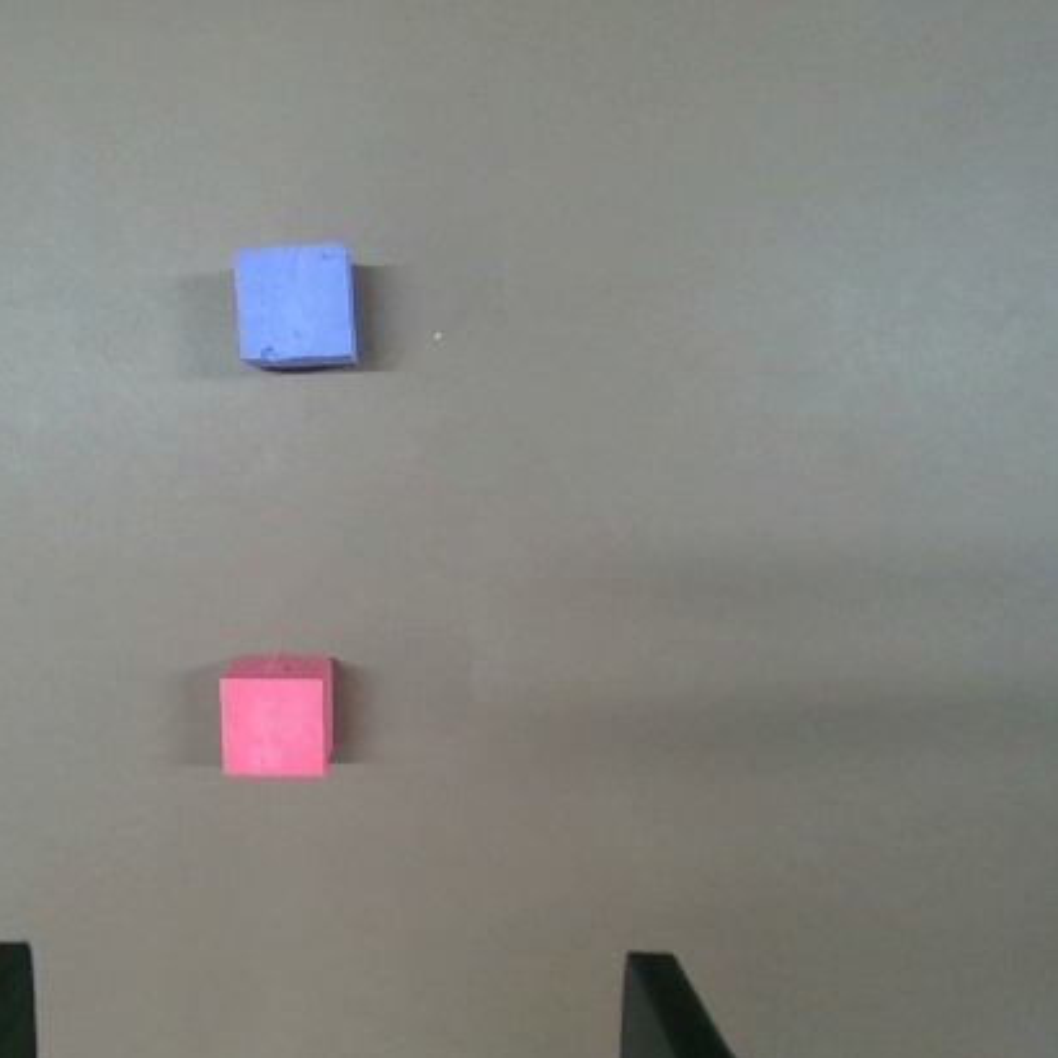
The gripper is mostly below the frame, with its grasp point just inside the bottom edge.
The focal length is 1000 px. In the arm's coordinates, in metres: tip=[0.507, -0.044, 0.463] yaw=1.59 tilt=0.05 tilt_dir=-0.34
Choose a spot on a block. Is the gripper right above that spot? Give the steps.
Block: pixel (295, 290)
Going straight down, the gripper lands at: (391, 626)
Gap right in the image ≈ -0.045 m
Gap up in the image ≈ 0.192 m
Image right, in the arm's axes = (cos(yaw), sin(yaw)) = (cos(1.59), sin(1.59)) = (-0.019, 1.000)
Image up, in the arm's axes = (-sin(yaw), cos(yaw)) = (-1.000, -0.019)
Move = gap right · image right + gap up · image up = -0.045 · (-0.019, 1.000) + 0.192 · (-1.000, -0.019) = (-0.191, -0.049) m
Goal = tip + move = (0.507, -0.044) + (-0.191, -0.049) = (0.316, -0.093) m
Length of the move = √((-0.191)² + (-0.049)²) = 0.197 m
Lined up (within 0.02 m)? 0.197 ≥ 0.02, so no
